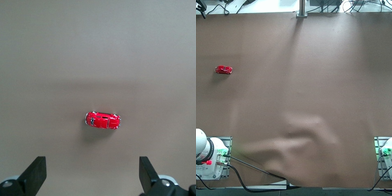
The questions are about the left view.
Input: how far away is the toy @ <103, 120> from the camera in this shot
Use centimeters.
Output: 46.5 centimeters.
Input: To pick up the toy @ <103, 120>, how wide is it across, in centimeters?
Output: 4.7 centimeters.
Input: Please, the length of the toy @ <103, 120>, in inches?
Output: 4.2 inches.
